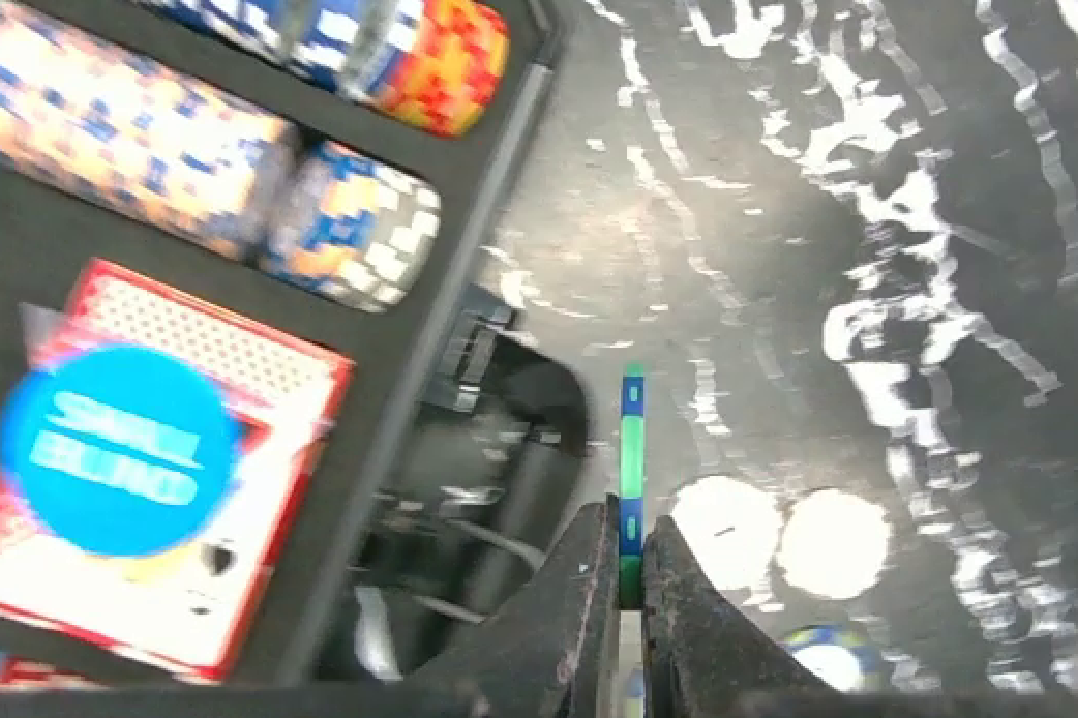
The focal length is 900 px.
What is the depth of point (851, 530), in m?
0.321
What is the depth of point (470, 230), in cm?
24.5
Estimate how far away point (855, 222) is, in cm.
32.1
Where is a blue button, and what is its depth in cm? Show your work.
Position in the image: (121, 431)
Edges: (22, 383), (214, 512)
Apparent size = sqrt((214 - 22)^2 + (512 - 383)^2) = 231 px
Actual size: about 5.1 cm
Distance = focal length * actual size / apparent size = 900 * 5.1 / 231 = 19.9 cm
